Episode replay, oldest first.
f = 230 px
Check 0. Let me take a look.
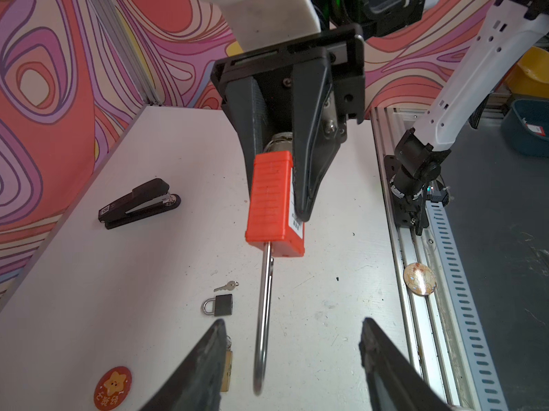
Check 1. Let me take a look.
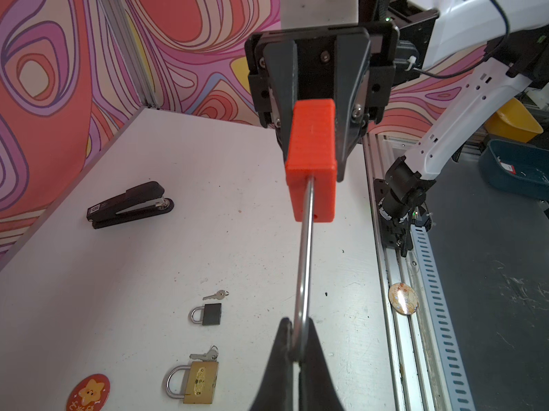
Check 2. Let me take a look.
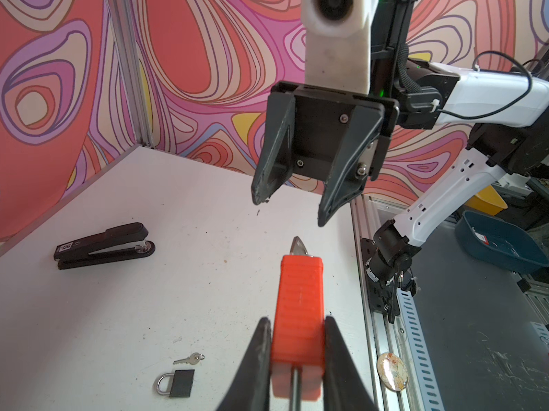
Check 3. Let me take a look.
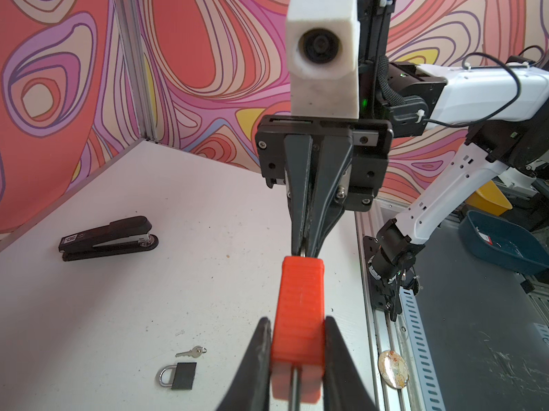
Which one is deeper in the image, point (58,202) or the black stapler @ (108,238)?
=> point (58,202)
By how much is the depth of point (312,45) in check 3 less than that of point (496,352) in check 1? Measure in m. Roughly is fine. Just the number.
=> 0.28
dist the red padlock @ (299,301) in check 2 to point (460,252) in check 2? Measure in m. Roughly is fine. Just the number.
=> 0.83
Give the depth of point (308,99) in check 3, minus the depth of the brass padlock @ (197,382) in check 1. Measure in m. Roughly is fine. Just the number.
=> -0.19
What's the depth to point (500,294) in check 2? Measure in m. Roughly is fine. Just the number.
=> 0.59
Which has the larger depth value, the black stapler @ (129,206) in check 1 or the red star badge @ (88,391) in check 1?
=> black stapler
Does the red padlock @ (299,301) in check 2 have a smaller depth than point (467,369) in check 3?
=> Yep
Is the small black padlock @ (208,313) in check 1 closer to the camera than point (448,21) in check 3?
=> Yep
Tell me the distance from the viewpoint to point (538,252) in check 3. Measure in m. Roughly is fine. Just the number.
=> 0.65
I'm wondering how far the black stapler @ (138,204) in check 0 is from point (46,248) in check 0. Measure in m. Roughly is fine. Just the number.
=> 0.21
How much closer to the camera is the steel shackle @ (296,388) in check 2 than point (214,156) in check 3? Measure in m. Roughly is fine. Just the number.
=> 0.78
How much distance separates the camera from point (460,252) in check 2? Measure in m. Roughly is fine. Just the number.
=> 0.68
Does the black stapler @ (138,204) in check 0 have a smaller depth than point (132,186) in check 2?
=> Yep
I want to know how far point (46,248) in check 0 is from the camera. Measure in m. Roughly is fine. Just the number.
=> 0.53
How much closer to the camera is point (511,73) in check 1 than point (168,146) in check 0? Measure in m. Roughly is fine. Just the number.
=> 0.36
